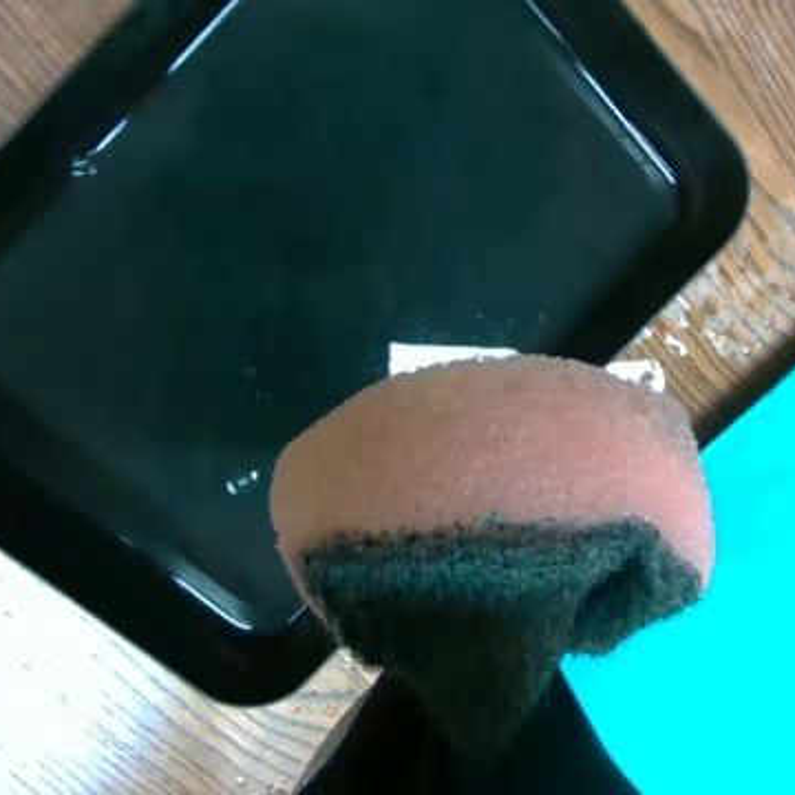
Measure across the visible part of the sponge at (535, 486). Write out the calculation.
Real size ≈ 4.7 cm
Edges: (341, 639), (654, 394)
Apparent size = √((654 - 341)² + (639 - 394)²) = 397 px
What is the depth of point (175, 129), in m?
0.250
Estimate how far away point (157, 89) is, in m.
0.246
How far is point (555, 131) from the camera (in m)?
0.275
